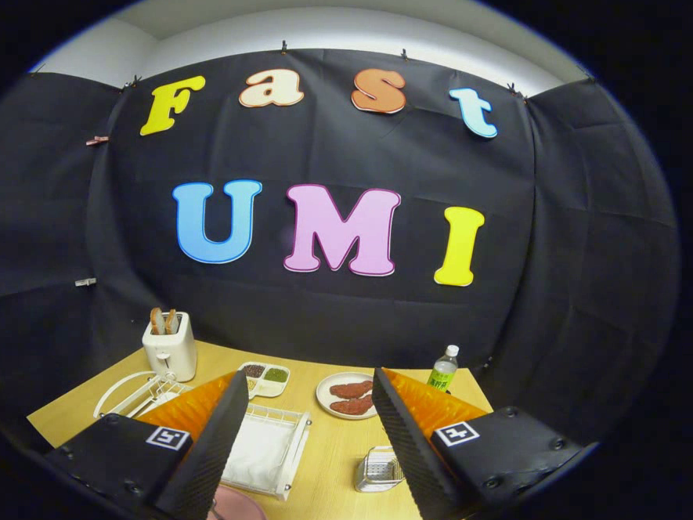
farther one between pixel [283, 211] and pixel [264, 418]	pixel [283, 211]
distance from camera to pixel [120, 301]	28.1 in
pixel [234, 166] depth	28.4 in
